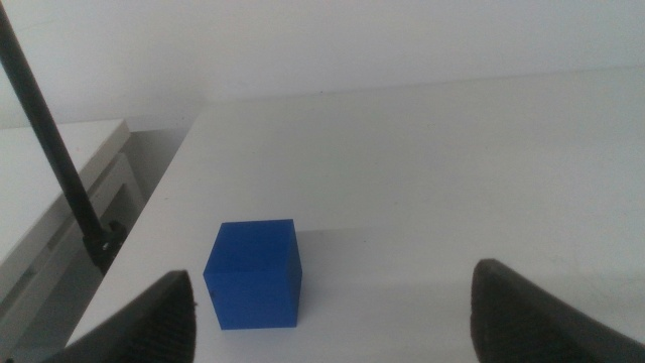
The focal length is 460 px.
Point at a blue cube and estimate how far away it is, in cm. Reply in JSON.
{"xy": [255, 274], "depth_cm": 25.2}
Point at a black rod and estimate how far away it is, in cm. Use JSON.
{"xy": [50, 151], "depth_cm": 39.7}
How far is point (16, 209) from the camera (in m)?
0.413
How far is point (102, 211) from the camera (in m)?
0.522
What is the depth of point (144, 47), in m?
0.577
